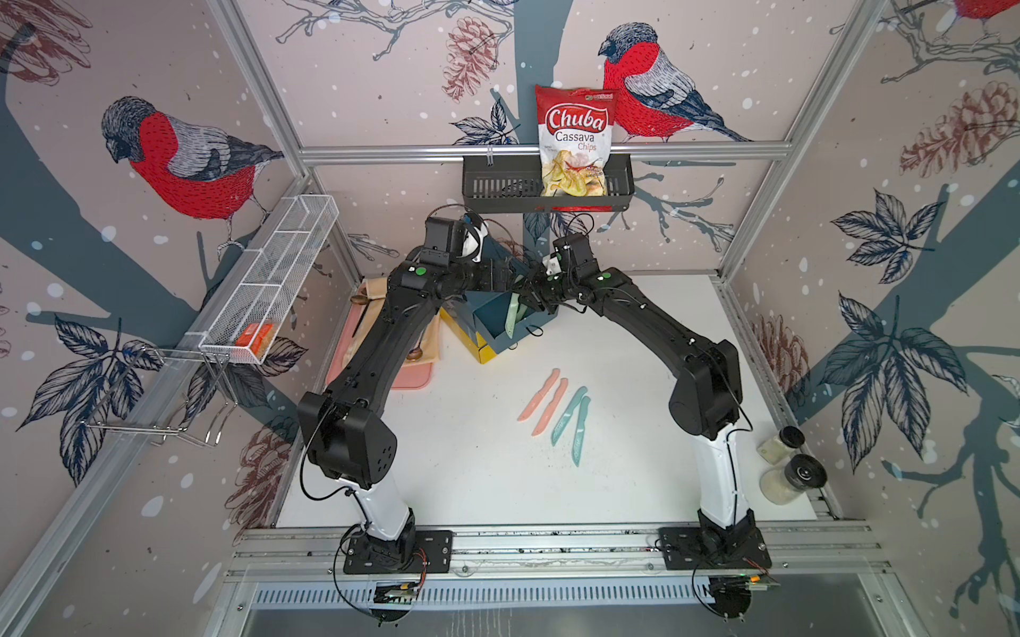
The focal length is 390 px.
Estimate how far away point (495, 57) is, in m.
0.829
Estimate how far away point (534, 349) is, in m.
1.020
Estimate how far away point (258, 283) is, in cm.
76.6
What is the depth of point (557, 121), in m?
0.834
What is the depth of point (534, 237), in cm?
119.6
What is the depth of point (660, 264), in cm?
126.5
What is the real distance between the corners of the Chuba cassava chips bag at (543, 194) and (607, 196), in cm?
14.8
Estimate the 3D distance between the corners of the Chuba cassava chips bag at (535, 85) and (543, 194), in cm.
22.7
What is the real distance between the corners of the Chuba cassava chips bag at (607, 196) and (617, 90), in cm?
22.4
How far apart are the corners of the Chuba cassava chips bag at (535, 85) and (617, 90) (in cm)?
18.1
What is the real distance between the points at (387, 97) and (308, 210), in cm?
32.9
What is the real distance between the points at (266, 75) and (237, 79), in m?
0.056
